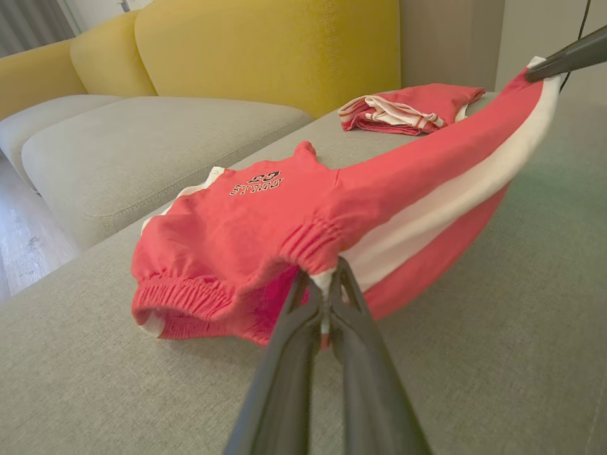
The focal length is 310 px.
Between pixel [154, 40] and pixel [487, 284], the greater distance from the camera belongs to pixel [154, 40].
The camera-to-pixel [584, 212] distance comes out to 255 mm.
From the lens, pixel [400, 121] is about 417 mm away.
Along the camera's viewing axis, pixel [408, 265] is 133 mm out.
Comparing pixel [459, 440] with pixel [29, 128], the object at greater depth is pixel [29, 128].
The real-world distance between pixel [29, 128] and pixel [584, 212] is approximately 1901 mm.
